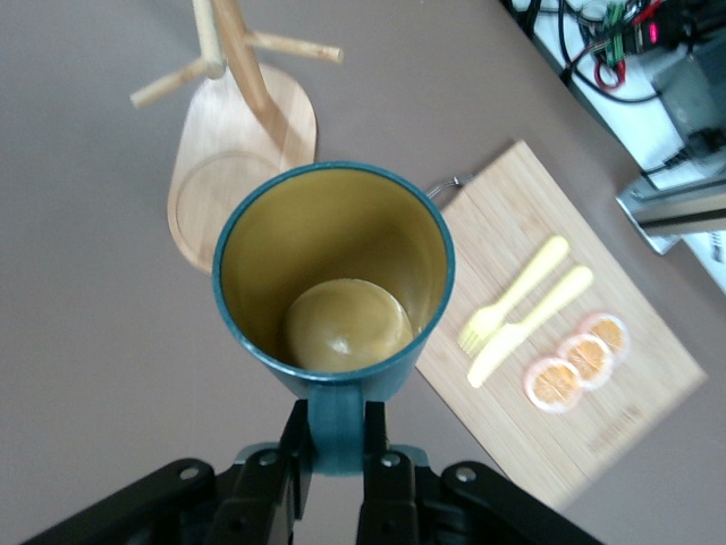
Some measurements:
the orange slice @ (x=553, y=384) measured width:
61 millimeters
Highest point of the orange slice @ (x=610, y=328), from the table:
18 millimeters
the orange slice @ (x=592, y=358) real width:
40 millimeters
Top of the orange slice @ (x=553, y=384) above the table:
19 millimeters
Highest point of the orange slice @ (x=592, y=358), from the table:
21 millimeters
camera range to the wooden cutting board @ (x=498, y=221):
462 millimeters
